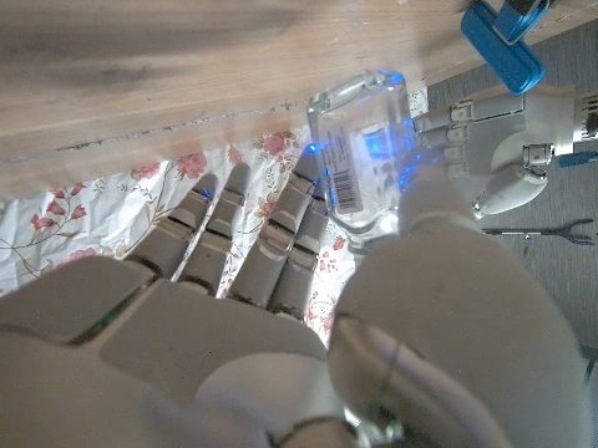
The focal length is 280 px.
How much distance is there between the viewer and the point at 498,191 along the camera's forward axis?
0.337 metres

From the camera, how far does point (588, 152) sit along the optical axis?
0.302m

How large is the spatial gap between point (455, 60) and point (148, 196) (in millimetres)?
577

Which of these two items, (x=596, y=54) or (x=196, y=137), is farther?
(x=596, y=54)

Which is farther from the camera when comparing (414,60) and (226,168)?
(226,168)

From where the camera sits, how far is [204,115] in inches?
10.94

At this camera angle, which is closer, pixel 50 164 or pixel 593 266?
pixel 50 164

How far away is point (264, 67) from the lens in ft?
0.673

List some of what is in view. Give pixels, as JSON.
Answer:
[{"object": "shaker", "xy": [361, 149]}]

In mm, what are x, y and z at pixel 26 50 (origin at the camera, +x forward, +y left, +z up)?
(99, 103, 61)

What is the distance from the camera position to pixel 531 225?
1659 millimetres

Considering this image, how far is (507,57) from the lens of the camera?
0.211 m

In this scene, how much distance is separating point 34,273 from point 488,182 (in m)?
0.662

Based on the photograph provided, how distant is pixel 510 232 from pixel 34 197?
6.995 ft

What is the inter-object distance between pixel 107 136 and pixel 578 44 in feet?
6.180

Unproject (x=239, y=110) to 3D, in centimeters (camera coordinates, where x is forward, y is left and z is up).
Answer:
(31.0, 6.7, 11.7)

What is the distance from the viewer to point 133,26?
10.9 cm

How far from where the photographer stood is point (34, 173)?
0.925 ft
